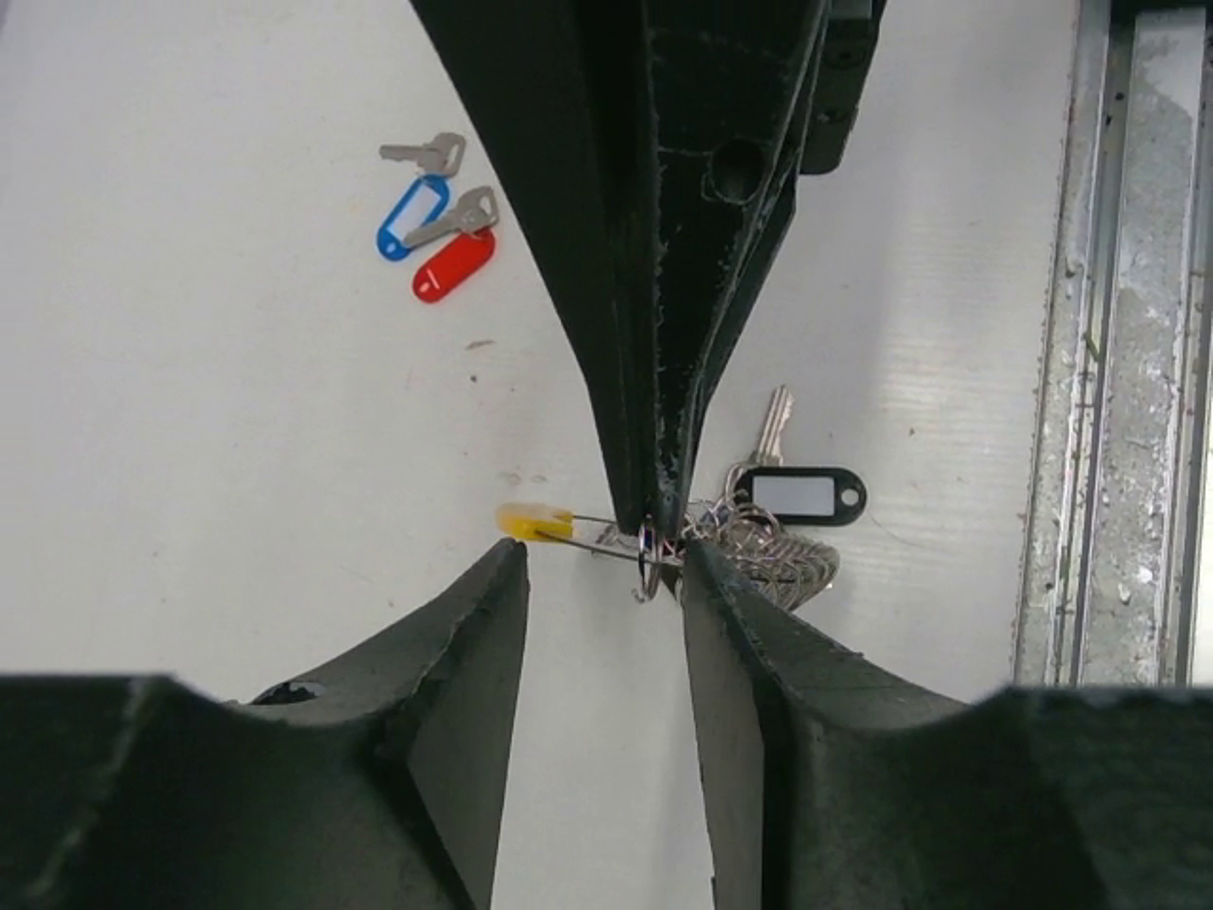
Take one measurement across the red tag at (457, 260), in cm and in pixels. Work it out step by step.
Actual span ≈ 4.9 cm
Edge pixels: (415, 296), (491, 233)
Span in the image = sqrt((491 - 415)^2 + (296 - 233)^2) = 99 px
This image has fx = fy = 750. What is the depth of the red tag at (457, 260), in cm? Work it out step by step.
Distance = focal length * actual span / span in the image = 750 * 4.9 / 99 = 37.1 cm
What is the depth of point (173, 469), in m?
0.405
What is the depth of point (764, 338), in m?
0.301
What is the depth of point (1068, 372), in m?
0.263
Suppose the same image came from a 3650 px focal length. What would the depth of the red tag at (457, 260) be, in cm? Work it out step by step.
Distance = focal length * actual span / span in the image = 3650 * 4.9 / 99 = 180.7 cm
